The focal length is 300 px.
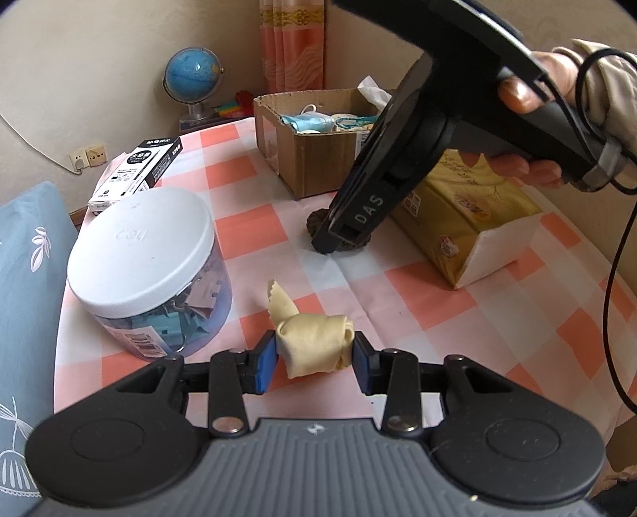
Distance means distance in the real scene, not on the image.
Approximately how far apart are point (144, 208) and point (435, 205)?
7.82 inches

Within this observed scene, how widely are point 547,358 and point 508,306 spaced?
0.054m

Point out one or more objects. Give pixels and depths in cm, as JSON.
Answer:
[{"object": "rolled yellow cloth", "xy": [317, 342], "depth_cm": 13.6}]

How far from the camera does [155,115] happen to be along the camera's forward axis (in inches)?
37.64

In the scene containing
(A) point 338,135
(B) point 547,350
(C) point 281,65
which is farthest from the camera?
(C) point 281,65

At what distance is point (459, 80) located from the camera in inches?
3.32

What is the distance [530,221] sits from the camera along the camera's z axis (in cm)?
18.7

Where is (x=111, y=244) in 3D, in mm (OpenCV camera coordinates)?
(-118, -14, 143)

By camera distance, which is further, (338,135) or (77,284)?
(338,135)

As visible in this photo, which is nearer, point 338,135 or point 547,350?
point 547,350

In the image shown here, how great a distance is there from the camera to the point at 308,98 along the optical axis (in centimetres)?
32.8

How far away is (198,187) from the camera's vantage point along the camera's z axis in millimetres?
298

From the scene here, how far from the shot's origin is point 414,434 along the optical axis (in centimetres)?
5.7

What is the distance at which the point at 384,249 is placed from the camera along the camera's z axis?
0.234 meters

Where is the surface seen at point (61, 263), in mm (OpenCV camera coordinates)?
(-646, -12, 551)

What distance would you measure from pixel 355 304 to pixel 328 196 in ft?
0.410

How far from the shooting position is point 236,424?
60 millimetres

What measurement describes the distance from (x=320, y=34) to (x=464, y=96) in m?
0.851
